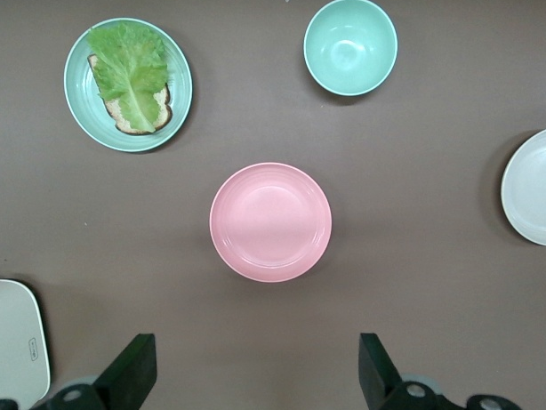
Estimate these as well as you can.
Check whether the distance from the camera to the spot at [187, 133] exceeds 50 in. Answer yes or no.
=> no
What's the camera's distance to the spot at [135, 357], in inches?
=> 5.1 in
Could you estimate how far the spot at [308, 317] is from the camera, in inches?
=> 23.8 in
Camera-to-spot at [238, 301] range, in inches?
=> 23.9 in
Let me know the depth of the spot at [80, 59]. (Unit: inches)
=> 21.5 in
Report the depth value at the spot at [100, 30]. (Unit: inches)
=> 20.7 in
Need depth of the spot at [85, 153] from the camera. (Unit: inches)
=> 22.8 in
